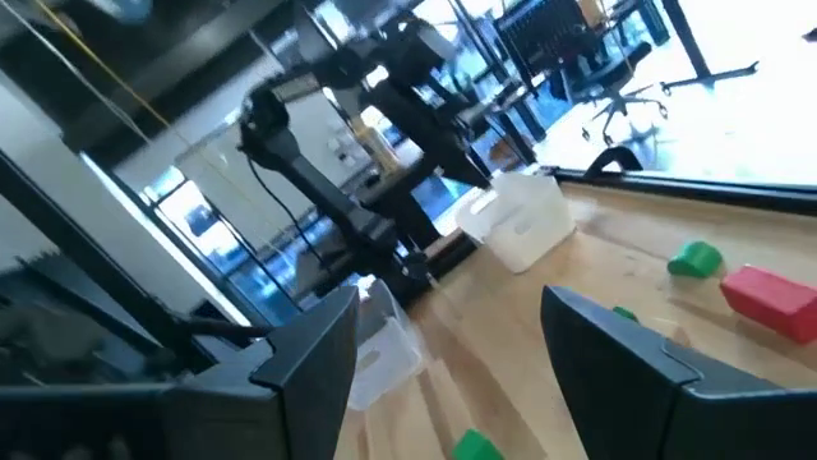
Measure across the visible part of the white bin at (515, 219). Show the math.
True span ≈ 13.1 cm
Edges: (486, 244), (557, 186)
Span in the image = √((557 - 486)² + (244 - 186)²) = 92 px
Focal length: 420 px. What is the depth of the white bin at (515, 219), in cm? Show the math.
Distance = focal length × true span / span in the image = 420 × 13.1 / 92 = 59.8 cm
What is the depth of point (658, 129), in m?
2.79
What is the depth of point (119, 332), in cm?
270.4
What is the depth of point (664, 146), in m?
2.53
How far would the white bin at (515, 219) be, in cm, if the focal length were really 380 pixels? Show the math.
Distance = focal length × true span / span in the image = 380 × 13.1 / 92 = 54.1 cm
